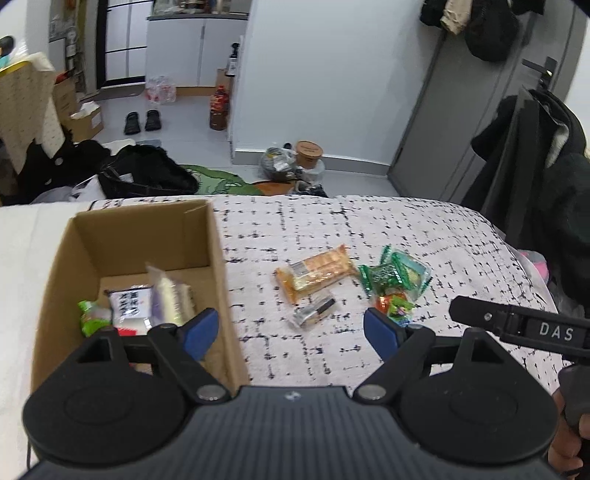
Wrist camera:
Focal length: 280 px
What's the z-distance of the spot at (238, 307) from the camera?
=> 11.5 inches
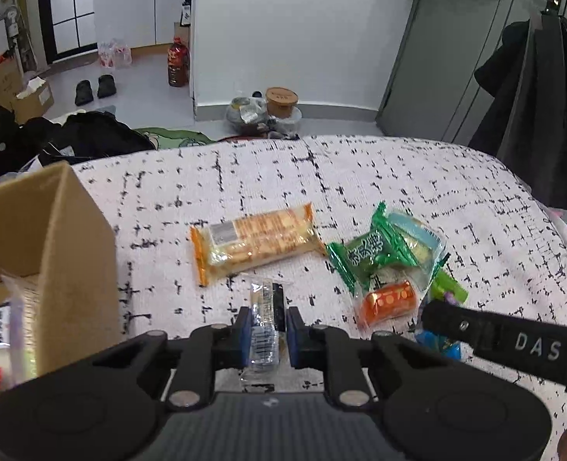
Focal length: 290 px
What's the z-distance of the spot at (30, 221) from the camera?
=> 5.6 inches
